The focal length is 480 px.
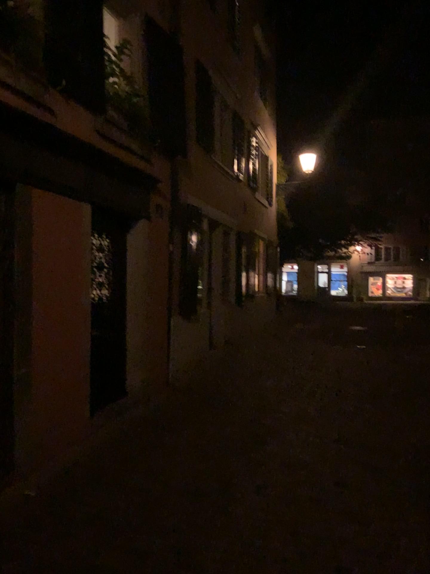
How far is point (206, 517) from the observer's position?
2.94 metres

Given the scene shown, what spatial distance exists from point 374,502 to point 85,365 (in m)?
2.59

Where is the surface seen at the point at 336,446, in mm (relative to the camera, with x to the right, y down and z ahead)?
(1013, 1374, 3977)

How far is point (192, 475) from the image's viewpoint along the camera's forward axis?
3.49m

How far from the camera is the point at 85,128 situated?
4.20 m

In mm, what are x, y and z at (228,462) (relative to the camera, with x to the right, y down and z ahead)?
(111, 1406, 3715)

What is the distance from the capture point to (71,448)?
392 cm

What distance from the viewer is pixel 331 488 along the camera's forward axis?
3.24 m

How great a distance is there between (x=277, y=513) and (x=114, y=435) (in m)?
1.78

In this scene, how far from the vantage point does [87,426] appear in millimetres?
4371

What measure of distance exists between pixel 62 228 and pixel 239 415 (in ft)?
8.18

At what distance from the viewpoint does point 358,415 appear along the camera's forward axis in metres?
4.78

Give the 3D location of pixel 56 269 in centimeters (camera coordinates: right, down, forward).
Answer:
(-128, -9, 387)

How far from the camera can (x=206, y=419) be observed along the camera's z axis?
4.68m

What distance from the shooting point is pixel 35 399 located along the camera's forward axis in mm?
3641

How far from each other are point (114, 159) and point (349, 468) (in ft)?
11.3

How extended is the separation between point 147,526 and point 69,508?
1.78ft
